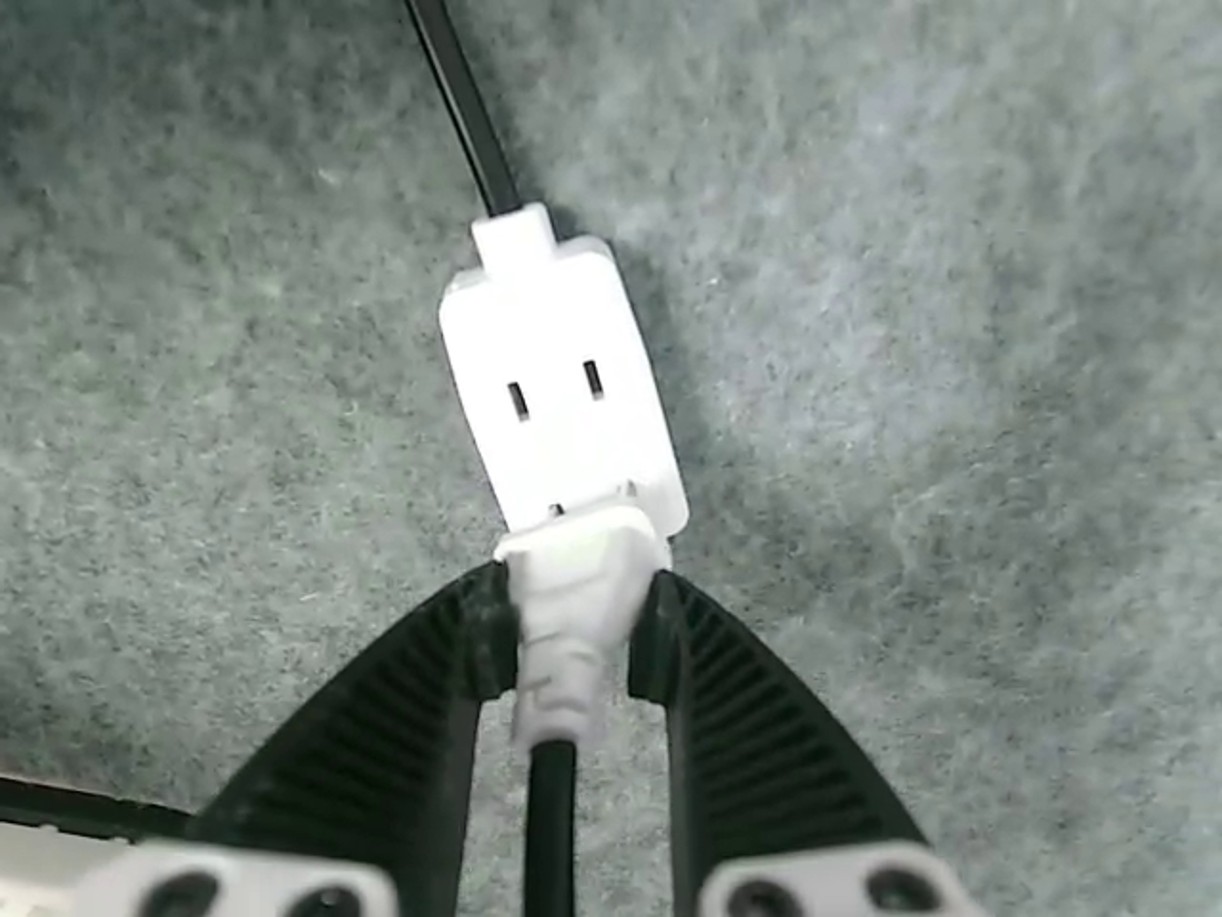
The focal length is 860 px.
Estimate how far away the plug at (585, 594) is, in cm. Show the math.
True size: about 2.9 cm
Opposite edges: (578, 511), (595, 710)
Apparent size = sqrt((595 - 578)^2 + (710 - 511)^2) = 200 px
Distance from the camera = focal length * true size / apparent size = 860 * 2.9 / 200 = 12.5 cm
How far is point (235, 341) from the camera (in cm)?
14.9
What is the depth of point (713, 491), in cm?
16.1
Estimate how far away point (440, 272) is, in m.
0.14
